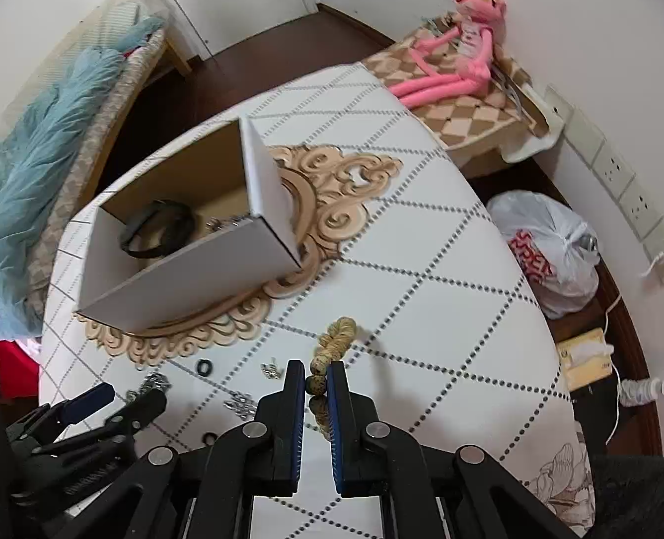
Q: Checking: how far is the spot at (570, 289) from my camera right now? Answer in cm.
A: 44.5 centimetres
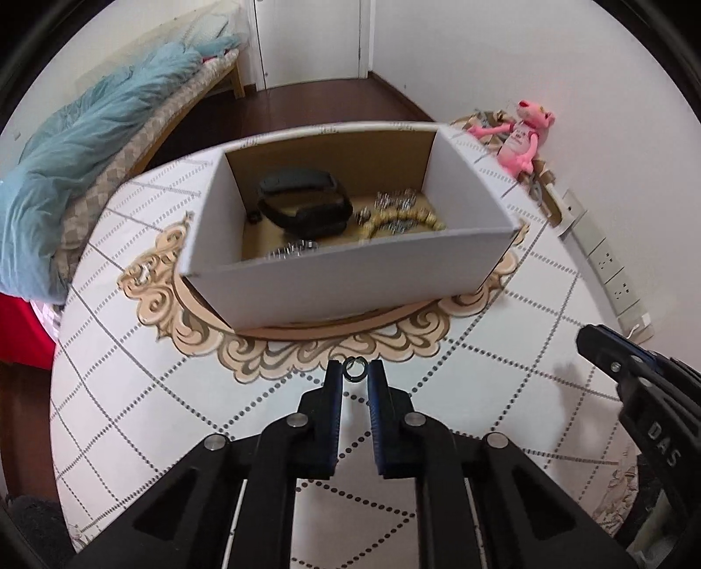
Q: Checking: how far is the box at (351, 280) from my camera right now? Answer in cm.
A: 14.2 centimetres
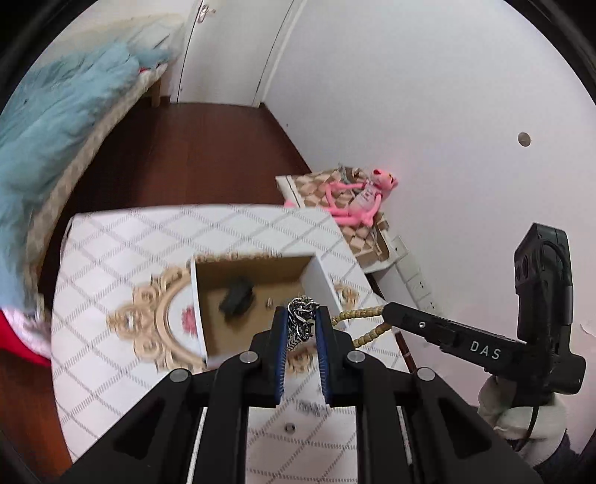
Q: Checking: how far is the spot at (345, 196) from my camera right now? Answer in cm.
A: 100.1 centimetres
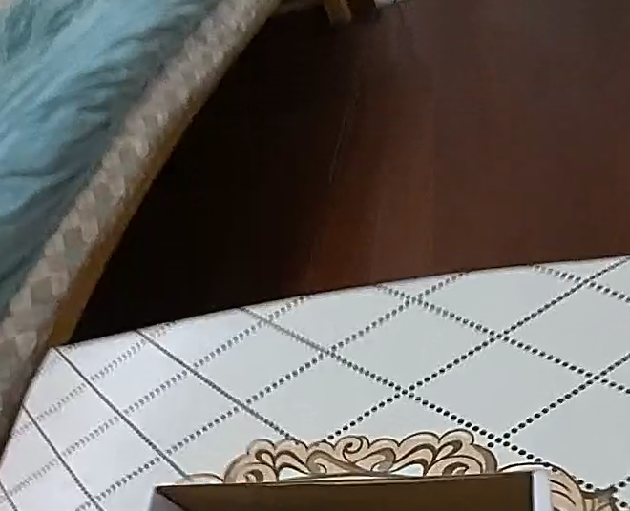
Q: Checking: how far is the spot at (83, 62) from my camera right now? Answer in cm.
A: 83.9 centimetres
